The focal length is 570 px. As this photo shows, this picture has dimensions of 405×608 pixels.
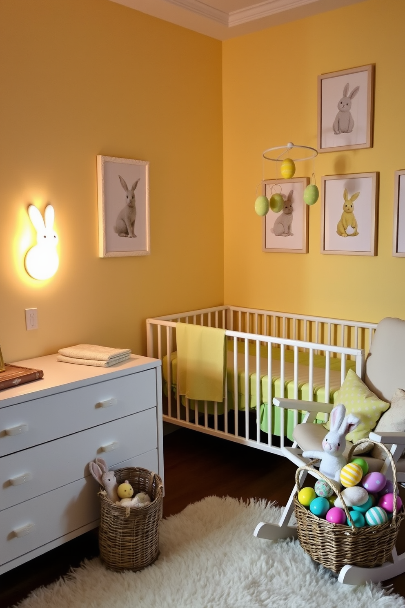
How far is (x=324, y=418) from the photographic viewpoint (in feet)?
8.31

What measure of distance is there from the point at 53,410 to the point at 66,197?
42.4 inches

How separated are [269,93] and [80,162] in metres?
1.28

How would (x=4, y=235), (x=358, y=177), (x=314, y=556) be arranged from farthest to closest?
(x=358, y=177) > (x=4, y=235) > (x=314, y=556)

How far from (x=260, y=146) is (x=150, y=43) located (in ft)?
2.84

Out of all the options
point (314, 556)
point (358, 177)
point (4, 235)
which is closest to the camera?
point (314, 556)

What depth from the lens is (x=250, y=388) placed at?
286 centimetres

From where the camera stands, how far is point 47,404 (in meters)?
2.09

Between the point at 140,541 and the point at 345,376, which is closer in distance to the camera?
the point at 140,541

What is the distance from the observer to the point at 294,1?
293 cm

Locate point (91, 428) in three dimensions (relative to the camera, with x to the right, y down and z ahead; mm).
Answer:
(-440, 490, 2254)

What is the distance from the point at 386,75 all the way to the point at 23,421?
2342 mm

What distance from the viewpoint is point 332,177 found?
3.09 metres

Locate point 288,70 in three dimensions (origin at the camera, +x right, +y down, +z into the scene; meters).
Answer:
(0.49, -1.33, 3.24)

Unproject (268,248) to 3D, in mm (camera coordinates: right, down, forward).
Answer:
(398, -339, 3465)

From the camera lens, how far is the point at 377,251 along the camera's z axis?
117 inches

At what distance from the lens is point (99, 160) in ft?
9.21

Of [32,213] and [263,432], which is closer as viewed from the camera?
[32,213]

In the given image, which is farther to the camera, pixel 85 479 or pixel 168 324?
pixel 168 324

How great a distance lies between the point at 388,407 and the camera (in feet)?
7.54

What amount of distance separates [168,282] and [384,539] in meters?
1.85

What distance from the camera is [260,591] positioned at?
1.99 m

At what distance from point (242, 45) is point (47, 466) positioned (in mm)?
2665
